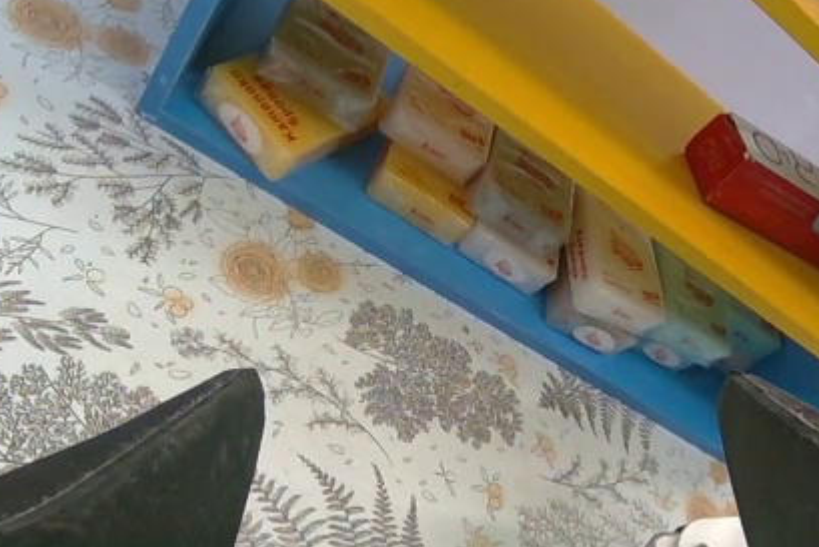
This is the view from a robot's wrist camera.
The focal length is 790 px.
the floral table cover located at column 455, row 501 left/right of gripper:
Left
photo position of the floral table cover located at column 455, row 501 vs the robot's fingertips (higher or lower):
Lower
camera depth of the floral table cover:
44.2 cm
